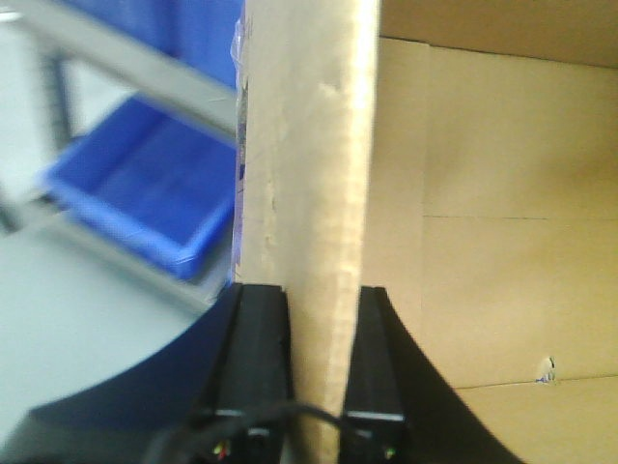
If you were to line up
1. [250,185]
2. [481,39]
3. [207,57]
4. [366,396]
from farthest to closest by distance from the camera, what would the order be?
[207,57], [481,39], [250,185], [366,396]

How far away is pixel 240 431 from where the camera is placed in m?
0.069

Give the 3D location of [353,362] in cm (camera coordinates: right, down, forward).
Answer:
(1.0, 2.6, 8.1)

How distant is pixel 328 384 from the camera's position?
2.96 inches

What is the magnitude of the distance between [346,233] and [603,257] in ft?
1.202

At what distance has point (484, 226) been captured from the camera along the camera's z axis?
344mm

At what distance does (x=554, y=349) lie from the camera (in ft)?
1.141

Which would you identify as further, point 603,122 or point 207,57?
point 207,57

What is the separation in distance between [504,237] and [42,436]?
34.3cm

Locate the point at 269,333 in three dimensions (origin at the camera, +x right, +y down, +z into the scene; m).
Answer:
(-0.005, 0.023, 0.090)

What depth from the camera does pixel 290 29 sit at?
0.114m

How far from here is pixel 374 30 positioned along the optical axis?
0.076m

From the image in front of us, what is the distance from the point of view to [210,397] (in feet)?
0.227

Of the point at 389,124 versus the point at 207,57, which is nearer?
the point at 389,124

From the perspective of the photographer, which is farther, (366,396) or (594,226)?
(594,226)

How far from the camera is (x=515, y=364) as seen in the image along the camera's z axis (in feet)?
1.126

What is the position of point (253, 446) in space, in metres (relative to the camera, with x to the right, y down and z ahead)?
(-0.007, 0.035, 0.072)

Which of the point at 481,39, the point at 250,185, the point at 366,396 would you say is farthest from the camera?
the point at 481,39

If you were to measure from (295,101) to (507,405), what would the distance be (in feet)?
0.994

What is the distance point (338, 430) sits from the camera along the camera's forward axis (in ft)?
0.236

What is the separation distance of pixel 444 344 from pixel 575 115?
196 millimetres

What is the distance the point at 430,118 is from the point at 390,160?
0.141ft

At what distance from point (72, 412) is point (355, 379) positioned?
0.041 meters
